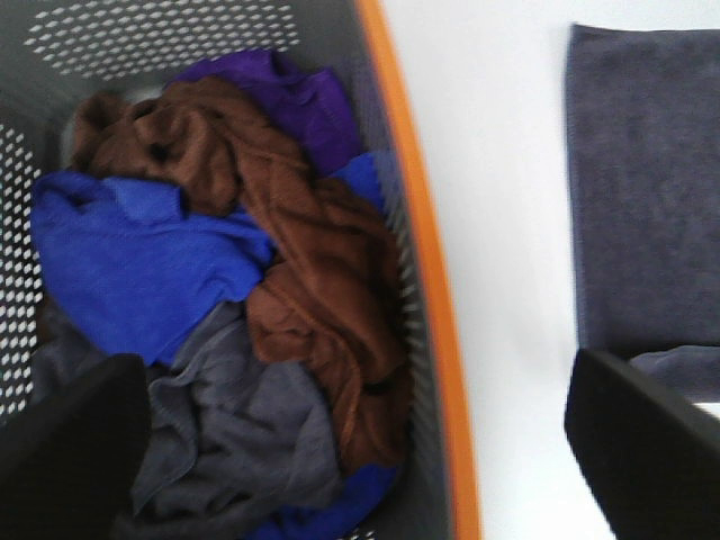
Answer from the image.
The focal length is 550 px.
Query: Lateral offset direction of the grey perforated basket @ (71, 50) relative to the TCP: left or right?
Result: Left
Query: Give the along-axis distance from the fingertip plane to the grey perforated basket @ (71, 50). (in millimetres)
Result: ~289 millimetres
